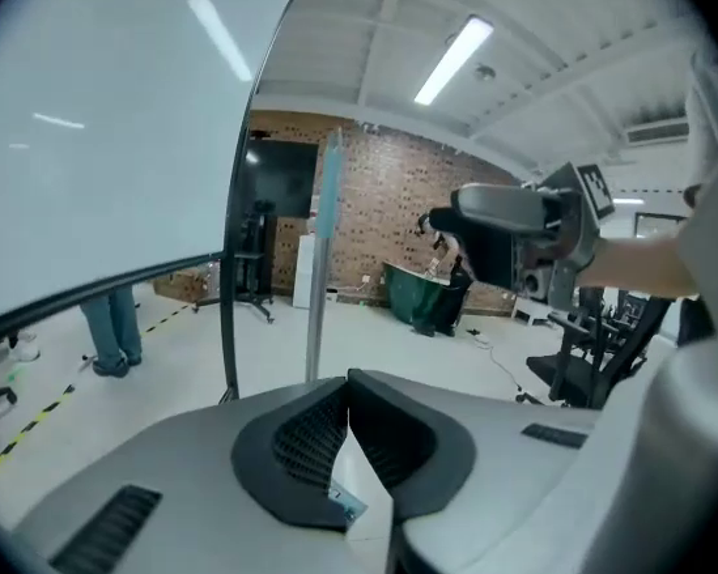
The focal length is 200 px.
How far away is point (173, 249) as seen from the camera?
0.761 ft

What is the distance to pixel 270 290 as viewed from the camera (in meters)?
2.315

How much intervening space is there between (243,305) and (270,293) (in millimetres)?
449

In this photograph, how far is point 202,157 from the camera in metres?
0.238

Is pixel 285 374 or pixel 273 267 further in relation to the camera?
pixel 273 267

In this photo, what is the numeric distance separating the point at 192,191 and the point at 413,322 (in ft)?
7.294

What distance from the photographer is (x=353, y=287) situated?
255.0 centimetres

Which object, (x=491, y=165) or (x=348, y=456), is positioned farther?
(x=491, y=165)

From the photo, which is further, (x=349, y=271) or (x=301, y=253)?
(x=349, y=271)

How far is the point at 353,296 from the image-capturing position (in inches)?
101.66

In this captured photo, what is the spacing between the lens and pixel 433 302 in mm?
2112

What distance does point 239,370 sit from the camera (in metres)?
1.037

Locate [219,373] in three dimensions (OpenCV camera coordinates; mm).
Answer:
(-816, 525, 955)

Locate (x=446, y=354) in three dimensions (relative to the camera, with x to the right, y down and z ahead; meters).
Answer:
(0.796, 0.620, 1.677)

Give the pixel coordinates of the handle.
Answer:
(322,259)

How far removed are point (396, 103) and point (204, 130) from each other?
286.0 cm

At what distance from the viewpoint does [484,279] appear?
185 mm

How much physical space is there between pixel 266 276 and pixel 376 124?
7.682 ft
